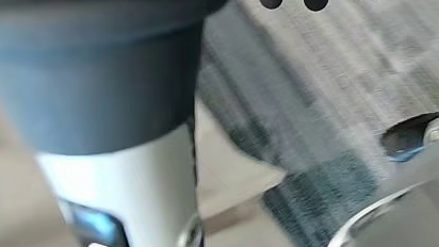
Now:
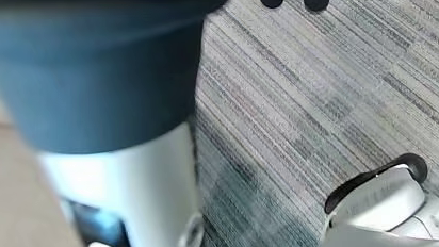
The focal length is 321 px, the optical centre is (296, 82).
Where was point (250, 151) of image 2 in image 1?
[312, 80]
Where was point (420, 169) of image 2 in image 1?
out of view
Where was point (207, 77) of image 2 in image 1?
hidden
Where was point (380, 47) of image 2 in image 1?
out of view
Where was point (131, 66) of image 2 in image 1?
on the gripper
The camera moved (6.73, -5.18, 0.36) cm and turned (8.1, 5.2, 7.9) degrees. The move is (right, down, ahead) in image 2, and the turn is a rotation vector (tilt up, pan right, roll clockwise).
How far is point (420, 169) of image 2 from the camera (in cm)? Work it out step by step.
In image 1: out of view, so can't triangulate
Depth by eye ≈ 53.2 cm
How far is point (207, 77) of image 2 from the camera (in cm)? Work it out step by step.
In image 1: hidden, so can't triangulate
Depth by eye ≈ 68.4 cm
